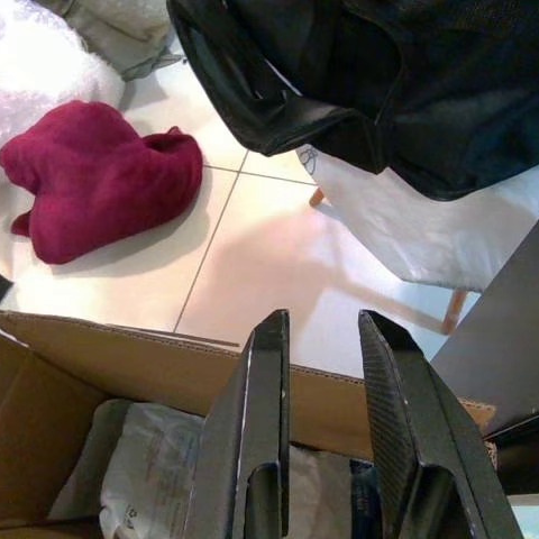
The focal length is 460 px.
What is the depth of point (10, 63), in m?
0.83
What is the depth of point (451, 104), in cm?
34.8
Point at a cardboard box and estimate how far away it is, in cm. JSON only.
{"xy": [18, 384], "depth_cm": 44.4}
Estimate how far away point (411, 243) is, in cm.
57.9
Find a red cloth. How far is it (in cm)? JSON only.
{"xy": [104, 184], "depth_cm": 82.6}
